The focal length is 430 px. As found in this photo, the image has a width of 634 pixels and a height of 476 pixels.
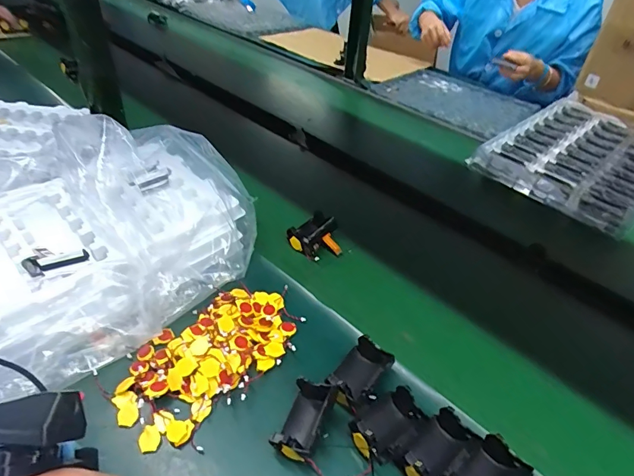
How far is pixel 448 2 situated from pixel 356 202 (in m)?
0.75

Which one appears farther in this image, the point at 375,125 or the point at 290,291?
the point at 375,125

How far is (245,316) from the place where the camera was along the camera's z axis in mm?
524

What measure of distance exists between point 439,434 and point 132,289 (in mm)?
374

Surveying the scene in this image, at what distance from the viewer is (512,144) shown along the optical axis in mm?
872

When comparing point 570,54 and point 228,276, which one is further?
point 570,54

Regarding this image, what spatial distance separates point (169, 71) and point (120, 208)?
78.5cm

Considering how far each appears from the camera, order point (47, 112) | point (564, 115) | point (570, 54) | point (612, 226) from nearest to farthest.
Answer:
1. point (612, 226)
2. point (47, 112)
3. point (564, 115)
4. point (570, 54)

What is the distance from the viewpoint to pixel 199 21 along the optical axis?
1.46 metres

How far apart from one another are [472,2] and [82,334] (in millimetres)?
1273

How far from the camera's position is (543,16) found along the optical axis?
1.13 meters

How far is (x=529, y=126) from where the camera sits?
945mm

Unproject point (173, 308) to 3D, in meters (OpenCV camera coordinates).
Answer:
(-0.177, 0.087, 0.528)

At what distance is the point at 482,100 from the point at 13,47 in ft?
4.60

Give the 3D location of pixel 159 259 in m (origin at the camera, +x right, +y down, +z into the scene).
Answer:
(-0.201, 0.028, 0.544)

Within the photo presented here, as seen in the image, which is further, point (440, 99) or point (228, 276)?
point (440, 99)

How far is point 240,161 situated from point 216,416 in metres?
1.15

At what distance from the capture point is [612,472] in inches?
17.50

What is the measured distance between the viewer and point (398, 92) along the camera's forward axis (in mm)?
1087

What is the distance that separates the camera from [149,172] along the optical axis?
0.68m

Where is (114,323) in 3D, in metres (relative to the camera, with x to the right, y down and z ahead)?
(-0.236, 0.100, 0.498)

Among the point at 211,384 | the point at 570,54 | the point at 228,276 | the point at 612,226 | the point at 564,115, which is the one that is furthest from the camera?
the point at 570,54

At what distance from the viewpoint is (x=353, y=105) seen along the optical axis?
1.20 metres
